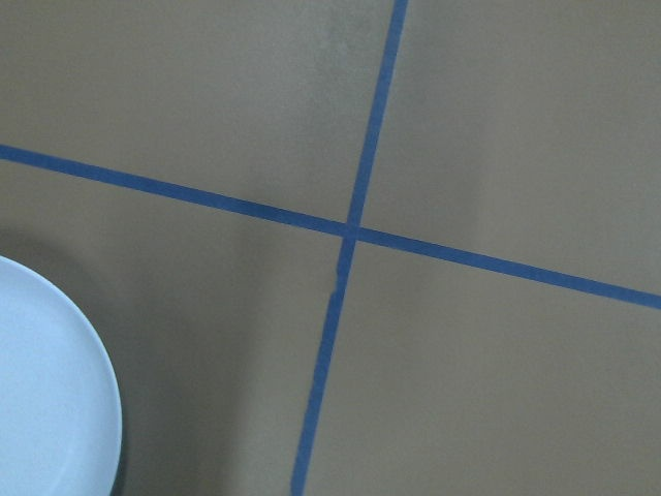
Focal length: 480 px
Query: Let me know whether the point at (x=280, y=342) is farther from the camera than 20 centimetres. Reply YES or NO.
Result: YES.
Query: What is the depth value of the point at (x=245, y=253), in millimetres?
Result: 340 millimetres.
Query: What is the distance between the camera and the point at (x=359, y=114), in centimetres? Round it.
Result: 35 centimetres.
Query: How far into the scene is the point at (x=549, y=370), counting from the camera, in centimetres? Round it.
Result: 35 centimetres.
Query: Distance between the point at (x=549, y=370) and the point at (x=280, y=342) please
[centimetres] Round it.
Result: 20 centimetres.
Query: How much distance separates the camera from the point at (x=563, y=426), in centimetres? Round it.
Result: 35 centimetres.
